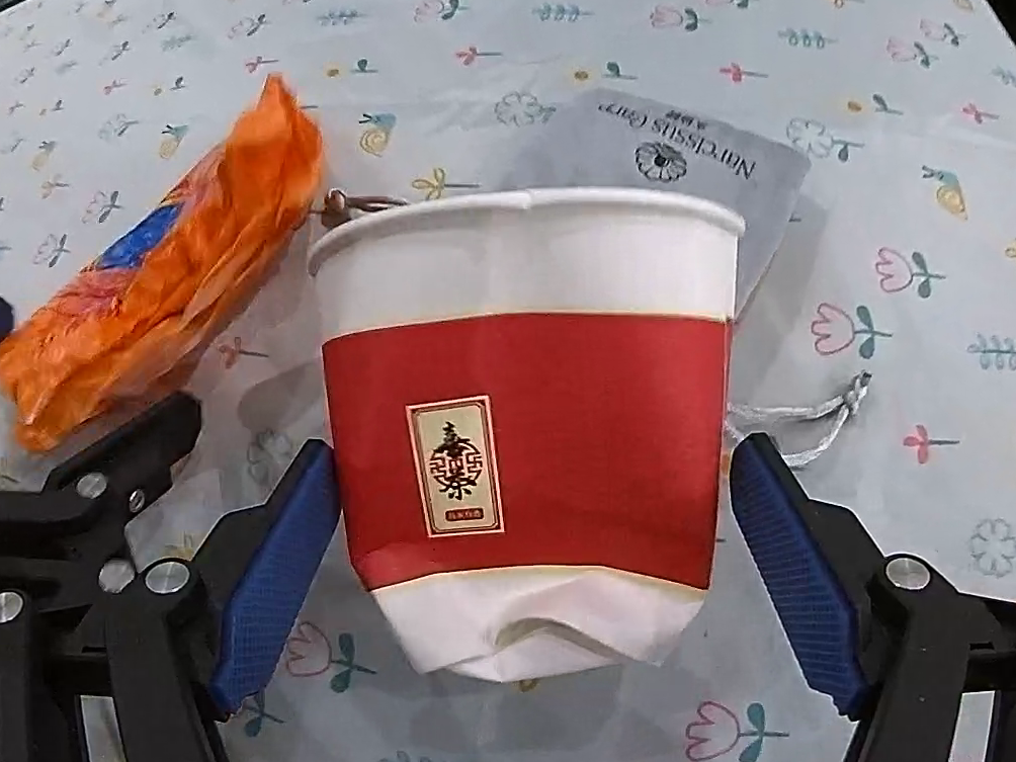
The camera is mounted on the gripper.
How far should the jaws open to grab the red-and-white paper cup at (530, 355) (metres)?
0.070
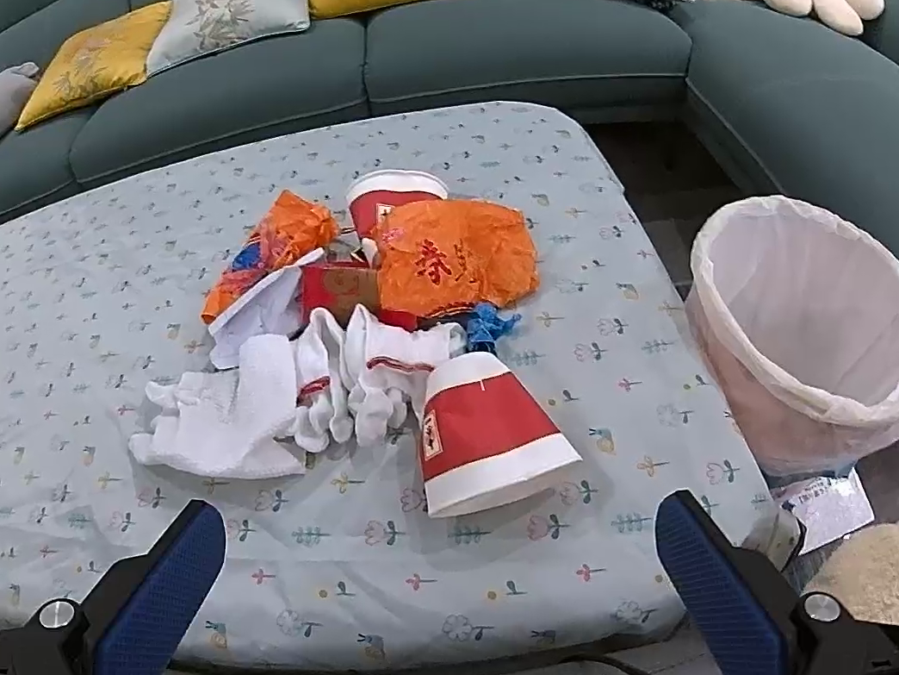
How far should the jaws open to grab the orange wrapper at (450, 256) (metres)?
0.086
